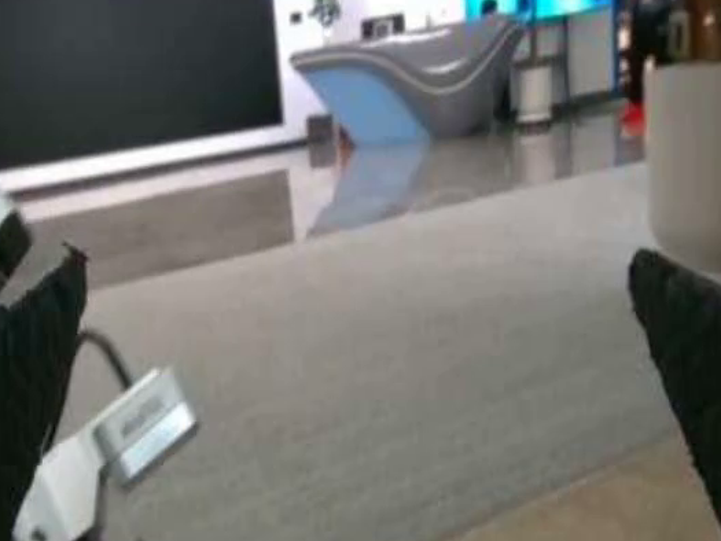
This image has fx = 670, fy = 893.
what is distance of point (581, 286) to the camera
The depth is 211 cm.
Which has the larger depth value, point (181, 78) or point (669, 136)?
My answer is point (181, 78).
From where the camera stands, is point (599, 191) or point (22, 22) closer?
Looks like point (599, 191).
